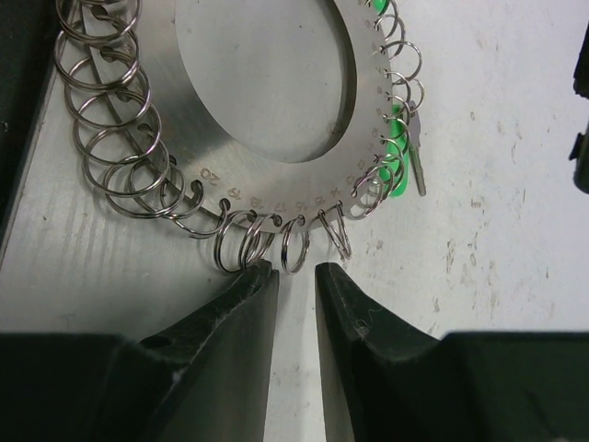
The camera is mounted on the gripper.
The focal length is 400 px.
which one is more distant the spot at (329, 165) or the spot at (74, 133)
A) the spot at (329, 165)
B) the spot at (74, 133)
A
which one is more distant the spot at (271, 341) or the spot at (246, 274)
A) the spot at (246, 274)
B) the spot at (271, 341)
B
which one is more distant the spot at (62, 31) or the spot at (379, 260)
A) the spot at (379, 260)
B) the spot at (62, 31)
A
